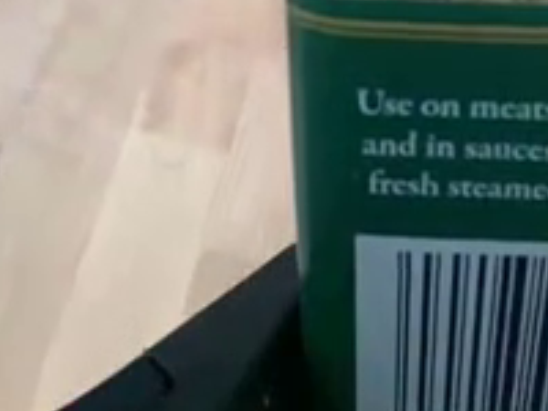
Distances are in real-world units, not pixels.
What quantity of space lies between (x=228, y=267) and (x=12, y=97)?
0.124m

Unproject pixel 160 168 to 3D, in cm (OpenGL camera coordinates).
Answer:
(-5.0, 1.8, -41.6)

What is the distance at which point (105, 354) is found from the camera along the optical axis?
376mm

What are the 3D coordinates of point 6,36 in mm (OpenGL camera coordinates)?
(-122, 79, -429)

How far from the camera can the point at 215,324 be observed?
8.4 cm

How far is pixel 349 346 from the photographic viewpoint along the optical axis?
80 millimetres

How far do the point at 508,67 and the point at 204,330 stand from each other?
3.7 centimetres

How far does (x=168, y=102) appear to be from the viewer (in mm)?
432

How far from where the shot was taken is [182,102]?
433 mm

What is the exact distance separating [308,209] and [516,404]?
1.04 inches

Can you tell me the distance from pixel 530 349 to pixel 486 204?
15 millimetres

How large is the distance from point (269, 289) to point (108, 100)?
1.139 ft

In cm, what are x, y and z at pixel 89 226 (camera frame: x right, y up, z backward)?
(-7.7, -0.8, -39.8)

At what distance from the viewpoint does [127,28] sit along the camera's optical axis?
445 mm

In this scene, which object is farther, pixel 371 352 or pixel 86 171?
pixel 86 171

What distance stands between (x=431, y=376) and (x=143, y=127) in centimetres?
35.5

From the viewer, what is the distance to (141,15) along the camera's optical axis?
449 mm

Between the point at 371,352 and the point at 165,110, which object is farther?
the point at 165,110

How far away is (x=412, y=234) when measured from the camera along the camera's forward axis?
0.072 meters

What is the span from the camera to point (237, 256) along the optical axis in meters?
0.406
